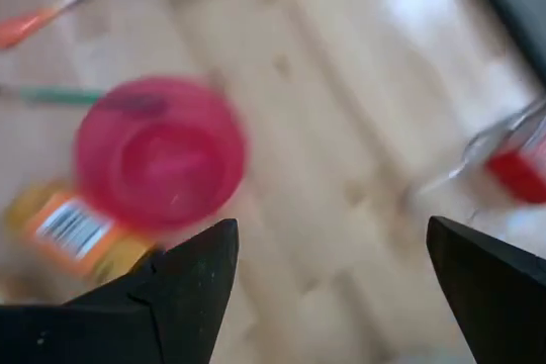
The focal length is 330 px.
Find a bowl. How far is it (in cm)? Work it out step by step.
Location: (161, 152)
Edges: (74, 155), (245, 155)
Span in the image = 245 - 74 = 171 px
Real span ≈ 13.7 cm
Distance = focal length · real span / span in the image = 330 · 13.7 / 171 = 26.4 cm
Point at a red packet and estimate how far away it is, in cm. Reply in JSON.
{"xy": [539, 166], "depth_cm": 30.0}
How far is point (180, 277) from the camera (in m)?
0.067
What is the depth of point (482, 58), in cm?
38.7
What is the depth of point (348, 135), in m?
0.323
